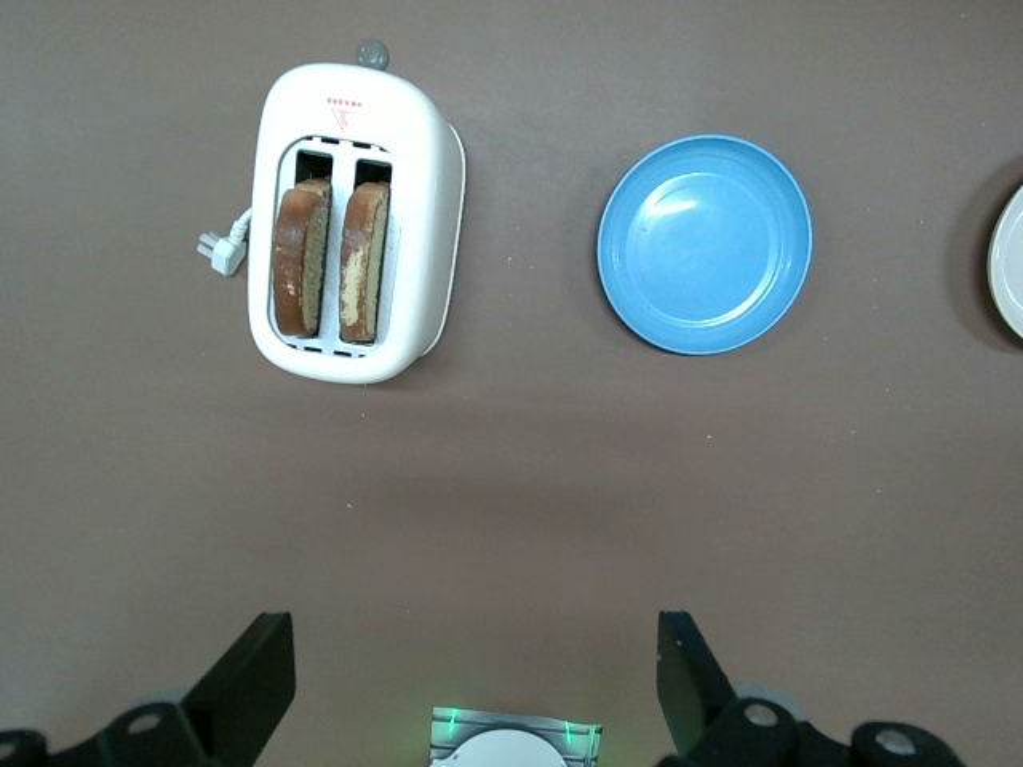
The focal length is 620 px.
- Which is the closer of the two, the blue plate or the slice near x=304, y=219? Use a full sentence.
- The nearer to the camera, of the blue plate and the slice near x=304, y=219, is the slice.
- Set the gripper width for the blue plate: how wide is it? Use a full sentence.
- Width-wise, the blue plate comes in at 0.196 metres.
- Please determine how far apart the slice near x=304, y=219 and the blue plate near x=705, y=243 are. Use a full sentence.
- The slice near x=304, y=219 and the blue plate near x=705, y=243 are 0.367 metres apart.
